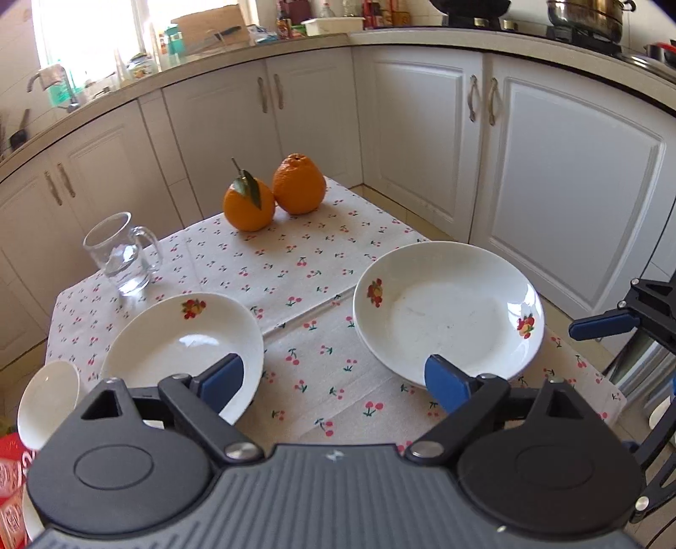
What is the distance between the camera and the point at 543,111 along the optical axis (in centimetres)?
56.8

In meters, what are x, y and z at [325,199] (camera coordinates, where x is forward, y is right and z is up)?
(0.507, -0.015, 0.139)

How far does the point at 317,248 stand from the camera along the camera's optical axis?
412 mm

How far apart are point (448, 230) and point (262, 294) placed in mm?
933

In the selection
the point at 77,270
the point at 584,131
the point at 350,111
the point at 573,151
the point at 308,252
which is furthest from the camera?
the point at 350,111

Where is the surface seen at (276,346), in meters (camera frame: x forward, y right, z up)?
(0.301, -0.057, -0.061)

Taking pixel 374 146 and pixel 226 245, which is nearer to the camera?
pixel 226 245

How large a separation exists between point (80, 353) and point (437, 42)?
3.487ft

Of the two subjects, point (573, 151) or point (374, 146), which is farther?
point (374, 146)

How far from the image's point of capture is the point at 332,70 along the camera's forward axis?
104.9 cm

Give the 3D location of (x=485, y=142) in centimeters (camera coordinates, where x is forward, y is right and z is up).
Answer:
(78.5, 44.5, 41.9)

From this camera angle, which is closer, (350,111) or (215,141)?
(215,141)

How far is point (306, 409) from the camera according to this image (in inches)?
9.85

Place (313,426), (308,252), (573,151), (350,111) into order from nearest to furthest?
1. (313,426)
2. (308,252)
3. (573,151)
4. (350,111)

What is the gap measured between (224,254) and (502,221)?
0.84 metres

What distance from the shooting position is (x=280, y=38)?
3.849 ft

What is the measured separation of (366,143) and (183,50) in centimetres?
89.6

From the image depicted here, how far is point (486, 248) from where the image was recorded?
3.242ft

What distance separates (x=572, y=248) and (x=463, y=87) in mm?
554

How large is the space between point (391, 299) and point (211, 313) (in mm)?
189

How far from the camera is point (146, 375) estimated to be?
0.929ft

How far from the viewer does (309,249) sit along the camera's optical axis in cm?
41.2

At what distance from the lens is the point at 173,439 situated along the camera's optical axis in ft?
0.20
